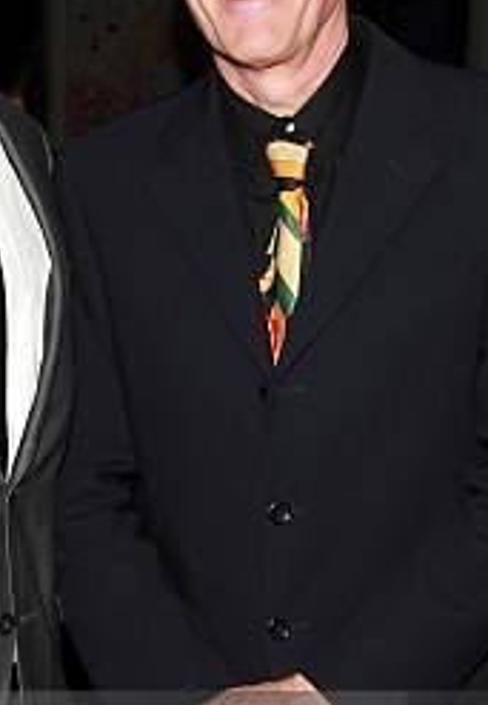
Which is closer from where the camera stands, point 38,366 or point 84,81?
point 38,366

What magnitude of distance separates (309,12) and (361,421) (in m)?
0.41

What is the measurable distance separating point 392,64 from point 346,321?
282 millimetres

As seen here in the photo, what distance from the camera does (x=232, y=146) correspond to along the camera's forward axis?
178cm

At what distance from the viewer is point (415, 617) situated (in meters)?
1.66

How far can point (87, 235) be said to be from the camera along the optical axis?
1806 millimetres

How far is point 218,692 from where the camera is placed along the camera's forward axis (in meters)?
1.71

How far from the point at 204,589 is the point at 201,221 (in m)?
0.38

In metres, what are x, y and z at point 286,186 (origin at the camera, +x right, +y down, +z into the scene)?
(0.04, -0.17, 1.75)

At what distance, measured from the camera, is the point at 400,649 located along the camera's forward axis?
1.66 metres

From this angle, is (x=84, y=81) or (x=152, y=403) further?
(x=84, y=81)

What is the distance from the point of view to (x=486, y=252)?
1.67 m

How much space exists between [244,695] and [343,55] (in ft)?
2.20

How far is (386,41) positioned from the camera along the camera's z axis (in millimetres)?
1803

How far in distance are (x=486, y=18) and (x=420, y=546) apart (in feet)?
27.0

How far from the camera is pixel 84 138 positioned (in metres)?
1.88

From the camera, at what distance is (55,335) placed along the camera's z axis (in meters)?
1.68

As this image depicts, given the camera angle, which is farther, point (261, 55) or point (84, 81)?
point (84, 81)

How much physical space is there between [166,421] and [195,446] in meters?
0.04

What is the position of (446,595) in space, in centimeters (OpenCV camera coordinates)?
(20, 24, 166)

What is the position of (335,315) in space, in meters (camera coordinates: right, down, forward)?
(0.09, -0.04, 1.67)
